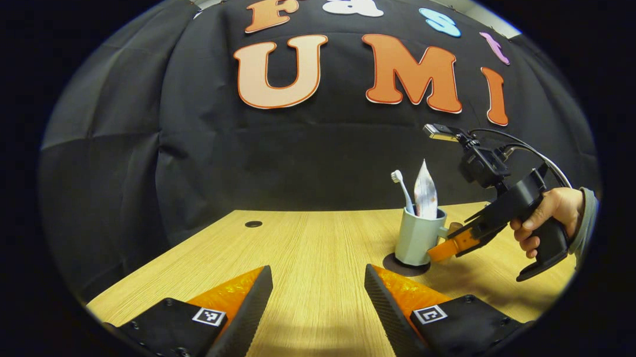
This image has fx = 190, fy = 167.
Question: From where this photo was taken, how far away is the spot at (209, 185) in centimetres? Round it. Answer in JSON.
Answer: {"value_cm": 59}

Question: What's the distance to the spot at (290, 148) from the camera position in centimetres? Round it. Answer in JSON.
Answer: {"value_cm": 56}

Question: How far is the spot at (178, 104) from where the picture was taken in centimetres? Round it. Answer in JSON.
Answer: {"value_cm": 49}

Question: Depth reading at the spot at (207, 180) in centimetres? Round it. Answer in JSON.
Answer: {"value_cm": 58}

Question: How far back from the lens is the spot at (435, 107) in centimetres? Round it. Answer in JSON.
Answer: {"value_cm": 51}

